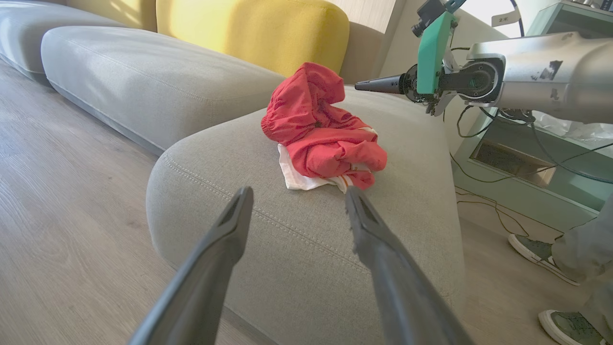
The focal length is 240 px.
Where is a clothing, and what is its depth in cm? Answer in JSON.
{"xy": [320, 133], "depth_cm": 36.7}
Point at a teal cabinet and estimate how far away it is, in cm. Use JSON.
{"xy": [527, 158], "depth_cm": 112.0}
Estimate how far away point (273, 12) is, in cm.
102.5
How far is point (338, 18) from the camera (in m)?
1.01
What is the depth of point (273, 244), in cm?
31.6
